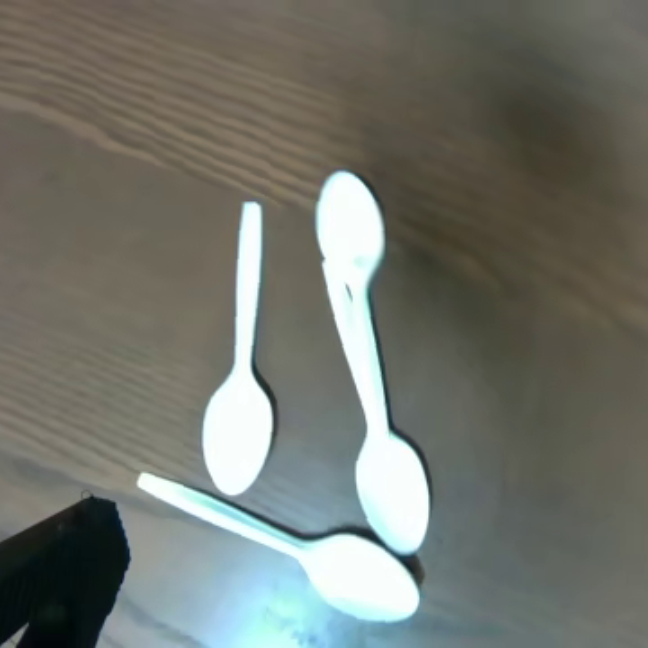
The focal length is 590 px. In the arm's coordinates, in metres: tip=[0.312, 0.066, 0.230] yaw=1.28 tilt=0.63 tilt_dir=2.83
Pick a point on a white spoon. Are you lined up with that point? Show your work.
White spoon: at (362, 582)
Going straight down, the gripper lands at: (380, 459)
Gap right in the picture ~ -0.008 m
Gap up in the picture ~ -0.066 m
Picture right, in the arm's axes = (cos(yaw), sin(yaw)) = (cos(1.28), sin(1.28)) = (0.287, 0.958)
Picture up, in the arm's axes = (-sin(yaw), cos(yaw)) = (-0.958, 0.287)
Move = gap right * picture right + gap up * picture up = -0.008 * (0.287, 0.958) + (-0.066) * (-0.958, 0.287) = (0.061, -0.027) m
Goal = tip + move = (0.312, 0.066) + (0.061, -0.027) = (0.373, 0.039) m
Distance to move = sqrt(0.061**2 + (-0.027)**2) = 0.067 m
Lined up (within 0.02 m)? 0.067 >= 0.02, so no
